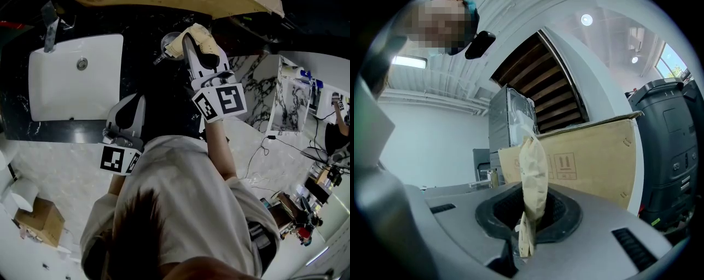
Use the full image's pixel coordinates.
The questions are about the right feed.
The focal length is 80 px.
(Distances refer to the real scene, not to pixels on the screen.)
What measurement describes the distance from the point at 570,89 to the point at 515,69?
112.1cm

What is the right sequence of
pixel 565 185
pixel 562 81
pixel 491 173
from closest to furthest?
pixel 565 185 < pixel 491 173 < pixel 562 81

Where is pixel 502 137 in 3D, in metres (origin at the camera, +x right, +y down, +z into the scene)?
(-0.306, -0.036, 0.890)

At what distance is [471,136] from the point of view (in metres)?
2.103

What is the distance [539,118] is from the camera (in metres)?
2.198

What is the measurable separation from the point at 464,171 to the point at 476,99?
6.176ft

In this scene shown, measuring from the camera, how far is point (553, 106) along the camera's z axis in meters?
1.754

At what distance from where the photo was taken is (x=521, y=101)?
1094mm

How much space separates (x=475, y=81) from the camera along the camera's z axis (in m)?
1.315

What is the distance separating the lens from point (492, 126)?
3.517 ft

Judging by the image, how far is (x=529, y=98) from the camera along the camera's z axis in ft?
4.167

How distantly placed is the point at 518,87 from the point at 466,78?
4.183 ft

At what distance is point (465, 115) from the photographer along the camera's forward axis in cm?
206.7

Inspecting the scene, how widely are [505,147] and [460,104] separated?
2.045 m

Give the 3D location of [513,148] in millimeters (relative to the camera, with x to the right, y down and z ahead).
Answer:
(-66, 32, 321)

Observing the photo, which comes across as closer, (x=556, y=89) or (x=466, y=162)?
(x=556, y=89)

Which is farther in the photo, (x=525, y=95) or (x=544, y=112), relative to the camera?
(x=544, y=112)
